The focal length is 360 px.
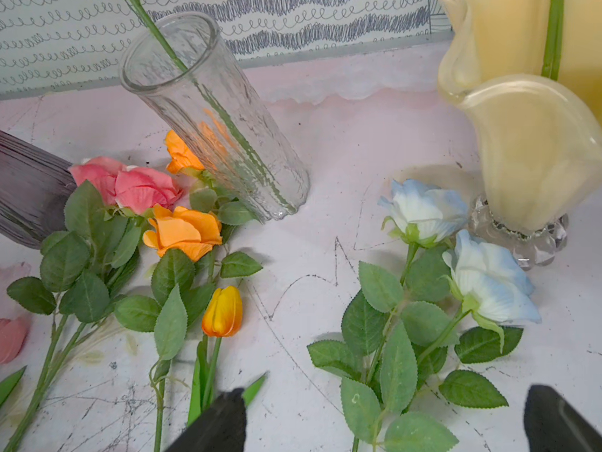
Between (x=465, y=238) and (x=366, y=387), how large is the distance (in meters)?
0.142

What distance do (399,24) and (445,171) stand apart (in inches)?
9.50

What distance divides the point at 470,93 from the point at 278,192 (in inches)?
10.34

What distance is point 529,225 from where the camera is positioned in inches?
9.91

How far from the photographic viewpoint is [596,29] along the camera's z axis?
0.177m

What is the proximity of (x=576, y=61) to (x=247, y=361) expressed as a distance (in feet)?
1.183

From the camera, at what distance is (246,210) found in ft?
1.428

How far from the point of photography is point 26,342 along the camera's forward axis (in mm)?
487

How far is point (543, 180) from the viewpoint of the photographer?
7.20 inches

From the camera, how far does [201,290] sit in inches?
16.19

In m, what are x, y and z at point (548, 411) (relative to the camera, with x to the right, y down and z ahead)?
(0.056, 0.040, 0.075)

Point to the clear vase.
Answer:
(216,121)

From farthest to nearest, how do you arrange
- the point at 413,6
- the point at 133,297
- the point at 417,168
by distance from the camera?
1. the point at 413,6
2. the point at 133,297
3. the point at 417,168

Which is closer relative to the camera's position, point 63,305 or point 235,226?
point 235,226

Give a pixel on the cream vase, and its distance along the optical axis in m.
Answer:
[596, 53], 0.186 m

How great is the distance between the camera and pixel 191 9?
54.0cm

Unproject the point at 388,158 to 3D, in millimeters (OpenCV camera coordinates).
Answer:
(104, -74, 410)

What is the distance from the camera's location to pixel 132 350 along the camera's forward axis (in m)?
0.431

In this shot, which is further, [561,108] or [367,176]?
[367,176]
